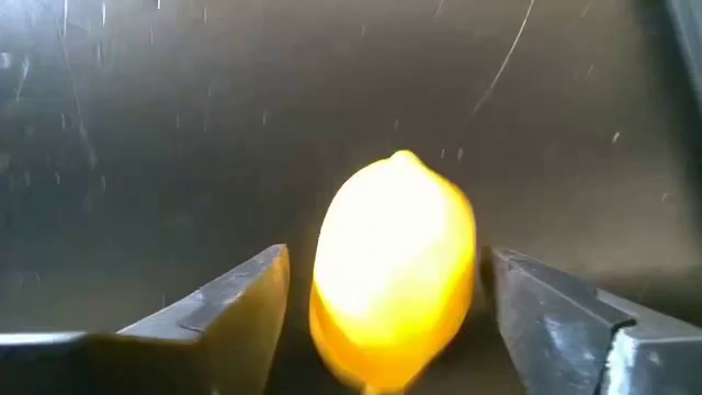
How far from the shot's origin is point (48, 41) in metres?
0.14

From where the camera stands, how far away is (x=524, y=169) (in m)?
0.15

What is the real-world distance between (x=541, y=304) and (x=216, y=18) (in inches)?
6.27

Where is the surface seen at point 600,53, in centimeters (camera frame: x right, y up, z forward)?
(11.3, 6.7, 16.4)

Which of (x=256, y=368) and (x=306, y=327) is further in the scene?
(x=306, y=327)

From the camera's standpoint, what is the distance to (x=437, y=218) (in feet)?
0.33

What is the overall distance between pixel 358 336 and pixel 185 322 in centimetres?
4.9

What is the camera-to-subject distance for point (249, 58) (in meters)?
0.15

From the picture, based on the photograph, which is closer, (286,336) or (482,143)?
(286,336)

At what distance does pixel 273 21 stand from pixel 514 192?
126mm

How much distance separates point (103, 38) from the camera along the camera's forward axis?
0.472ft

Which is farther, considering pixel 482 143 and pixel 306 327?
pixel 482 143

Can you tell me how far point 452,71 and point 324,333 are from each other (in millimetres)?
119

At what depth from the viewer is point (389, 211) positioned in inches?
3.96

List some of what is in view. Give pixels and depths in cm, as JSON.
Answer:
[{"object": "yellow lemon", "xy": [392, 269], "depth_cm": 9.6}]

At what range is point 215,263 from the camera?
130mm

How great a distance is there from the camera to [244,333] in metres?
0.07

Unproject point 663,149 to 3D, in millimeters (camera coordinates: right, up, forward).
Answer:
(136, 21, 157)
